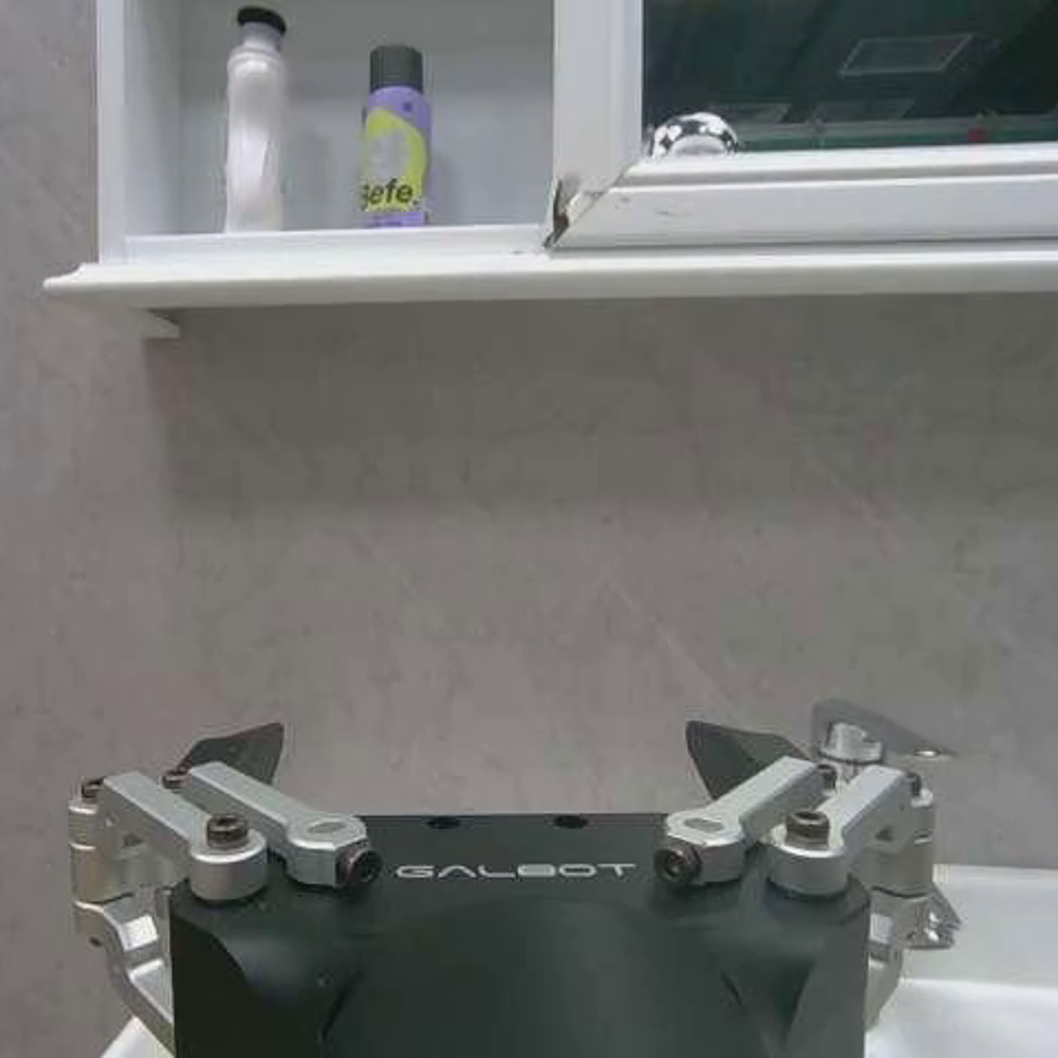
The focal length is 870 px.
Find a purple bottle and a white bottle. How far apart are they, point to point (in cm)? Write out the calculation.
Purple bottle: pixel (397, 109), depth ≈ 53.4 cm
White bottle: pixel (254, 65), depth ≈ 53.7 cm
Offset across the image ≈ 9.4 cm
Depth offset = 53.7 - 53.4 = 0.3 cm
Straight-line distance = √(offset across the image² + depth offset²) = √(9.4² + 0.3²) = 9.4 cm
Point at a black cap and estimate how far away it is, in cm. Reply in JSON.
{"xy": [397, 65], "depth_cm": 53.8}
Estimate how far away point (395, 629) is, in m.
0.62
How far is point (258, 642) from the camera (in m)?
0.63
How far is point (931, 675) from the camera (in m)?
0.59
